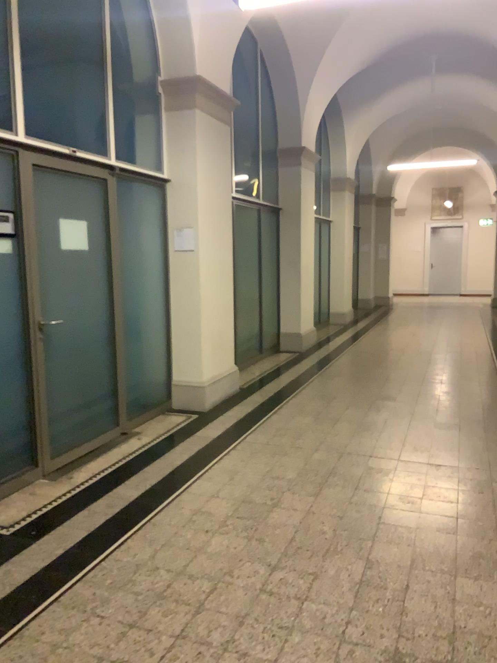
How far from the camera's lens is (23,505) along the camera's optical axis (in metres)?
3.25

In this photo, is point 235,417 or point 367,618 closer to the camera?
point 367,618

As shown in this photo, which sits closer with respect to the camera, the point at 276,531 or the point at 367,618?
the point at 367,618

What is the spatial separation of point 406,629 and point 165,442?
8.29 ft

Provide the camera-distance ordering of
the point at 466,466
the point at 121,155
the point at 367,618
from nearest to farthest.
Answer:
the point at 367,618, the point at 466,466, the point at 121,155

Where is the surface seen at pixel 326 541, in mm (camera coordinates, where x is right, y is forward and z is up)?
(405, 2848, -1116)

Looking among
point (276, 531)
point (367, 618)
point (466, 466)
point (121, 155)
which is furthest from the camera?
point (121, 155)

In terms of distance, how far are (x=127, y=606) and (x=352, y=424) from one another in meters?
2.77

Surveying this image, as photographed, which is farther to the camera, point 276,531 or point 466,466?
point 466,466

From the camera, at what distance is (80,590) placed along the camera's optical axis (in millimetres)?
2457

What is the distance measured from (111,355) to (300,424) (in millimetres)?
1704

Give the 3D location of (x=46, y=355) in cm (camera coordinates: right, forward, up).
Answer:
(-134, 370, -20)

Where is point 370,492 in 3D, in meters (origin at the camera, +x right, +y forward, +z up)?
(0.76, 3.41, -1.03)

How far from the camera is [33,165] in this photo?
356cm

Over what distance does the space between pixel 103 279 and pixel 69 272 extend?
449 mm

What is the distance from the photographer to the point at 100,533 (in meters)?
2.94

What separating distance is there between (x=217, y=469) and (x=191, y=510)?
2.07ft

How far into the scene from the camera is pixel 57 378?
3.85 metres

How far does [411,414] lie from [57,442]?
2989mm

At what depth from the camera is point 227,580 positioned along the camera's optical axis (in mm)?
2518

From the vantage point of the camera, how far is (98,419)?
4398mm

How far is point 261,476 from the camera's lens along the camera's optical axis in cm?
368

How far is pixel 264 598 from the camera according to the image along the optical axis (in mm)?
2385
